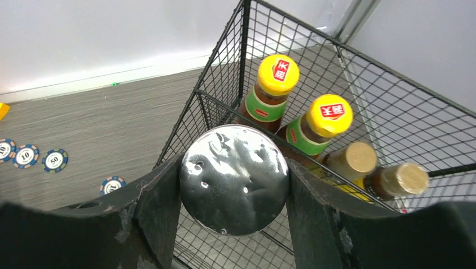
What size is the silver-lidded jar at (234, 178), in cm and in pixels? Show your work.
Physical size ~ 5.5 cm
Opposite edges: (234, 124), (234, 235)
Size in the image = 235 - 124 = 111 px
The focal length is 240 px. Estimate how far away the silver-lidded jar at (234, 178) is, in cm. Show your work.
Distance = focal length * physical size / size in the image = 240 * 5.5 / 111 = 11.9 cm
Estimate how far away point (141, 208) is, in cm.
8.2
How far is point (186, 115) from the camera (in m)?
0.422
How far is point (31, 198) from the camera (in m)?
0.375
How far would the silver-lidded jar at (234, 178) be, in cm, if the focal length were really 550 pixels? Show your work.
Distance = focal length * physical size / size in the image = 550 * 5.5 / 111 = 27.3 cm
